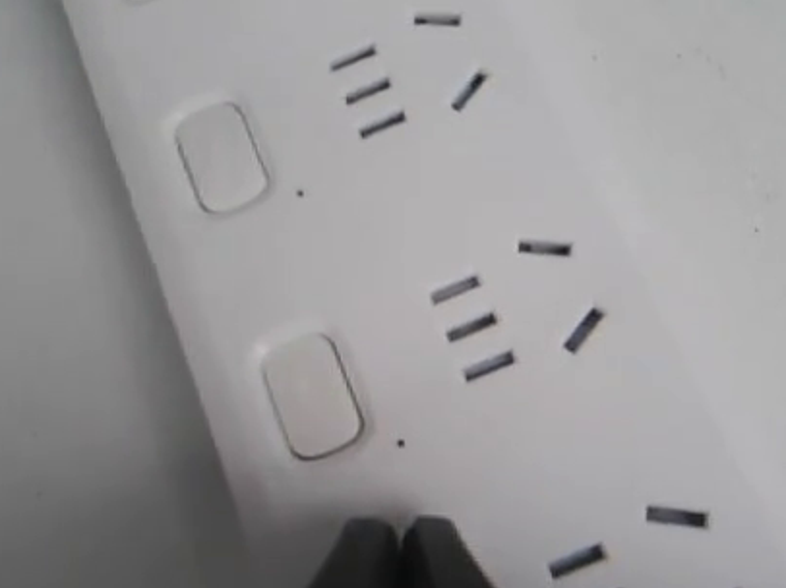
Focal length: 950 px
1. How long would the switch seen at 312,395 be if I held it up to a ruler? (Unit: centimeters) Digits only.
1.6
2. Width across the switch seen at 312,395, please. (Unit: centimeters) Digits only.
1.1
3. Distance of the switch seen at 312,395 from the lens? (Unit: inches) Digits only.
5.0
